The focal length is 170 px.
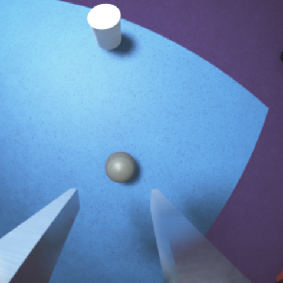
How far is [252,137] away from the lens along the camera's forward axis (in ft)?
0.818

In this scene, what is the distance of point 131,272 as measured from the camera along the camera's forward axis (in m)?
0.263

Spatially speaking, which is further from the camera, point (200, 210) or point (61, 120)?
point (200, 210)

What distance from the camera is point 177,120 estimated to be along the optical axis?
0.771 feet

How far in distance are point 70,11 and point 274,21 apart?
6.119 ft

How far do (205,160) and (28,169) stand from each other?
0.881 feet

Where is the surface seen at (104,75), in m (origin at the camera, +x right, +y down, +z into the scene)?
(-0.050, -0.089, 0.219)

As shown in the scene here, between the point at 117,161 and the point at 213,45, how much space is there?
119.9 cm

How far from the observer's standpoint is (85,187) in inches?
9.27

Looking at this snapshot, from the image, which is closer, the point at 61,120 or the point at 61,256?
the point at 61,120

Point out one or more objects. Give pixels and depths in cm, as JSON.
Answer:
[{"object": "ball", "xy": [120, 167], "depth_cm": 19.6}, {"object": "cylinder", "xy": [105, 26], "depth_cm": 15.4}]

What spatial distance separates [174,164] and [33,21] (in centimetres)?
31.6

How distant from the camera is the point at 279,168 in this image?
1.192m

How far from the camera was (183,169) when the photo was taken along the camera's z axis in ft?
0.801

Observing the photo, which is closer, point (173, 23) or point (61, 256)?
point (61, 256)

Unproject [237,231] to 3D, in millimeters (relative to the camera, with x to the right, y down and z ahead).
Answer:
(853, 779, 1227)

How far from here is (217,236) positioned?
3.968 feet

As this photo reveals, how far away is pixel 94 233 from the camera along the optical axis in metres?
0.246
